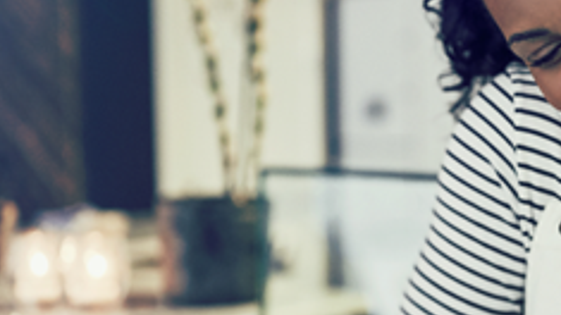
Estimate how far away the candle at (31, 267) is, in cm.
190.0
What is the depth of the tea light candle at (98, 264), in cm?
187.4
